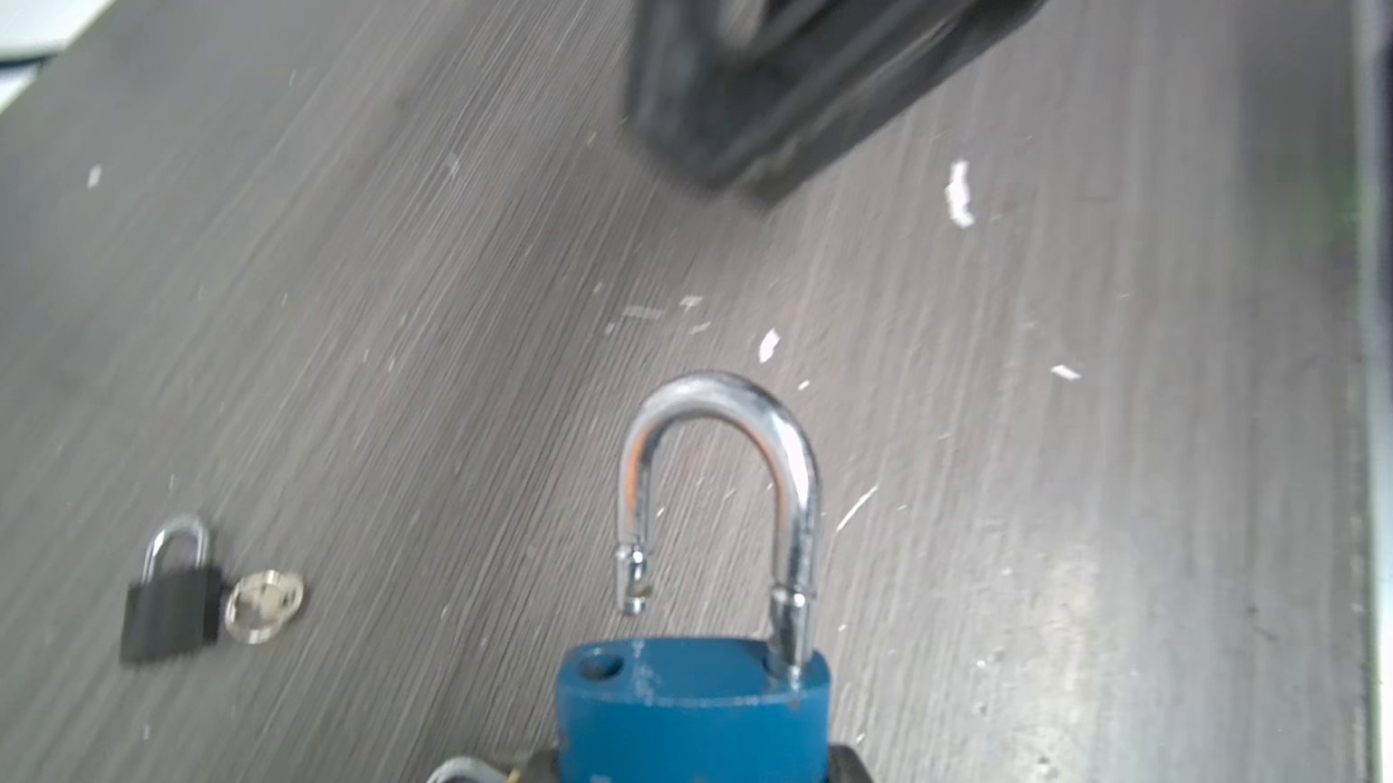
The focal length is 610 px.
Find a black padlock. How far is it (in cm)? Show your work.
Position in the image: (168, 617)
Opposite edges: (167, 659), (184, 515)
Size in pixels = sqrt((184 - 167)^2 + (659 - 515)^2) = 145 px
Actual size ≈ 5.7 cm
Distance from the camera = focal length * actual size / size in pixels = 610 * 5.7 / 145 = 24.0 cm
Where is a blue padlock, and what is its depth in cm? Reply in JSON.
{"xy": [693, 723], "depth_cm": 7.8}
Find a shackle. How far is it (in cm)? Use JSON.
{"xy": [710, 395], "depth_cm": 8.6}
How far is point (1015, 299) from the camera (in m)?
0.253
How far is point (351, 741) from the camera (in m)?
0.211
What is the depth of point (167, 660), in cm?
22.9
